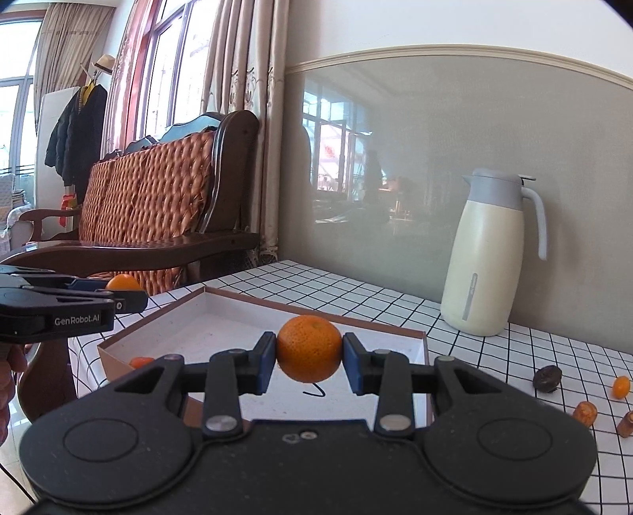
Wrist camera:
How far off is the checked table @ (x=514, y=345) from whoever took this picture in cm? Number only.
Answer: 39.3
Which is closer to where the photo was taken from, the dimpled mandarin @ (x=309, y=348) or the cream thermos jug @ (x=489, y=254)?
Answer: dimpled mandarin
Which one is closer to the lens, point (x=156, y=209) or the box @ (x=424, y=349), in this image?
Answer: box @ (x=424, y=349)
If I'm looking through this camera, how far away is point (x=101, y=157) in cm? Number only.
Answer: 161.8
